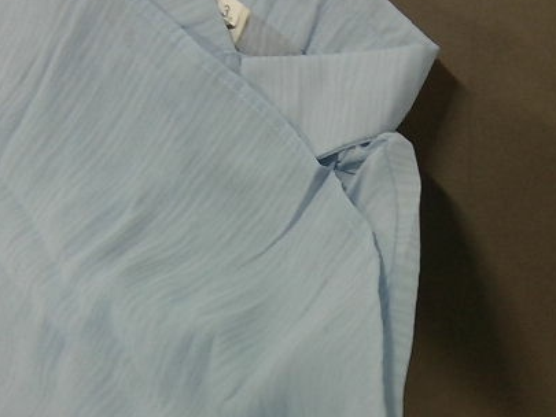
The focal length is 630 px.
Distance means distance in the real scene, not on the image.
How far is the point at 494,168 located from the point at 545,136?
24 mm

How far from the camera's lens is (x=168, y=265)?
335 mm

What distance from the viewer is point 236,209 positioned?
32.3cm

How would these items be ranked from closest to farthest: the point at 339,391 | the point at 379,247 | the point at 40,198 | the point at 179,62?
the point at 339,391, the point at 379,247, the point at 179,62, the point at 40,198

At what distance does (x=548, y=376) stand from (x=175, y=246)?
0.19 meters

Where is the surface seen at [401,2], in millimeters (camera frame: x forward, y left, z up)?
(287, -56, 93)

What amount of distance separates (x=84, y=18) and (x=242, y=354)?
0.682 ft

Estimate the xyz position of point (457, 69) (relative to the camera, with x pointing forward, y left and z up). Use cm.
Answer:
(27.5, -7.9, 6.1)

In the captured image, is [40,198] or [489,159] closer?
[489,159]

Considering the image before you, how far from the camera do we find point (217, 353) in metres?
0.31

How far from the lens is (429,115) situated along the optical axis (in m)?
0.28

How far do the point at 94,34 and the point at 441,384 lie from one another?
0.864ft

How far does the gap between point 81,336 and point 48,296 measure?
36 millimetres

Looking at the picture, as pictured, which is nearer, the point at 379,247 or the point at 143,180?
the point at 379,247

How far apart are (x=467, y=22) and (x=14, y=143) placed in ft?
0.91

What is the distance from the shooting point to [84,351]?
0.36 metres

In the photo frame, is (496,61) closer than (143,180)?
Yes

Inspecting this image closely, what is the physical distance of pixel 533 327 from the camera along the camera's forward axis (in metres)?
0.26

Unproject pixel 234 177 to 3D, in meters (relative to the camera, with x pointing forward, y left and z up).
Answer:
(0.325, 0.022, 0.016)

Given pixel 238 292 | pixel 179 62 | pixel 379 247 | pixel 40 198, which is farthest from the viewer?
pixel 40 198

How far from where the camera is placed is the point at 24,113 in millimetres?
395

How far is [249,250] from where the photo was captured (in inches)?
12.50

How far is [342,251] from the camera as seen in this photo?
0.28 metres
